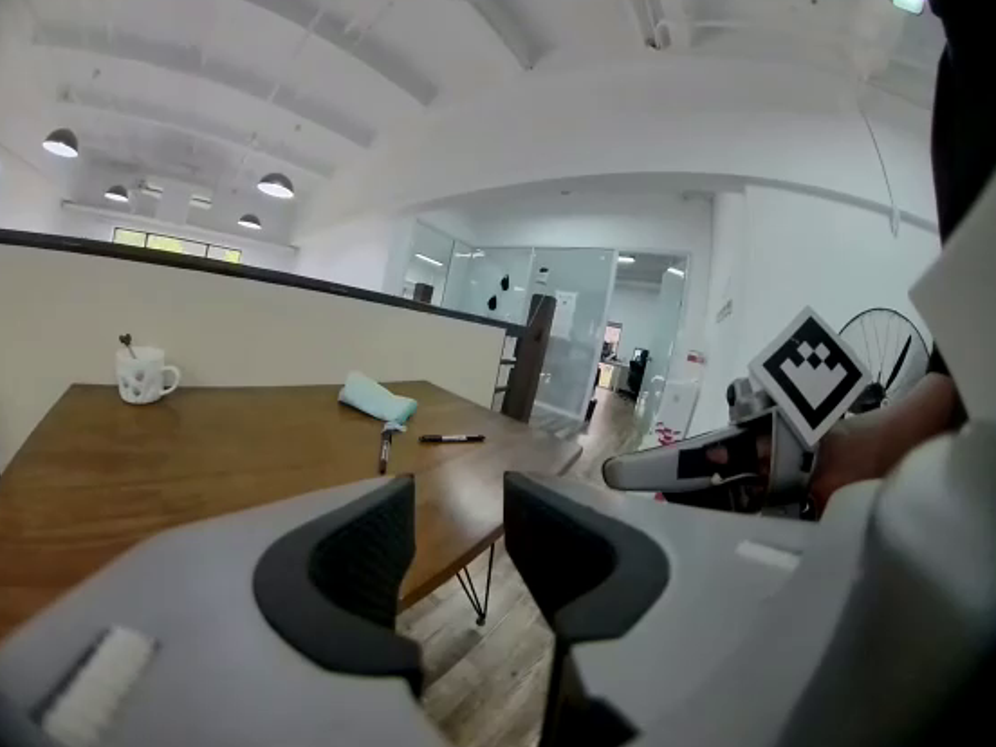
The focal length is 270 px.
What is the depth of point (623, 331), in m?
4.07
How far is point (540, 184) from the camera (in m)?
2.03
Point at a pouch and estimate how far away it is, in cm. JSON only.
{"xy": [376, 399], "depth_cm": 59.5}
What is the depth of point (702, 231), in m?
2.58
